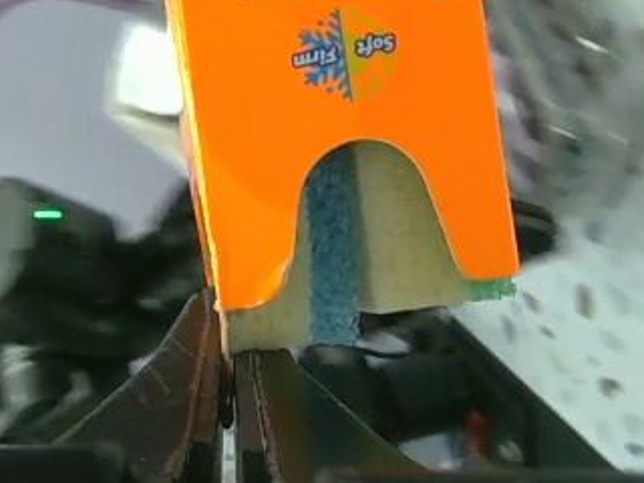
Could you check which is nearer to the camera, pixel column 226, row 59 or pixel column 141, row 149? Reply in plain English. Pixel column 226, row 59 is the nearer one.
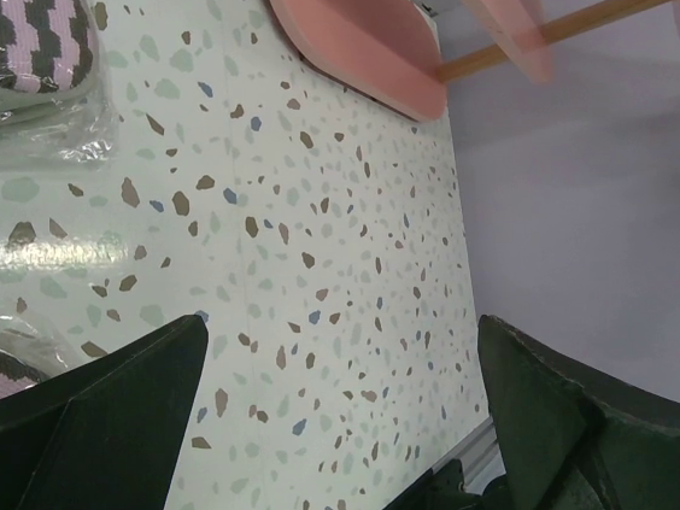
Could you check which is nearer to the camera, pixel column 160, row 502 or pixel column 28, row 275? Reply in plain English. Pixel column 160, row 502 is the nearer one.
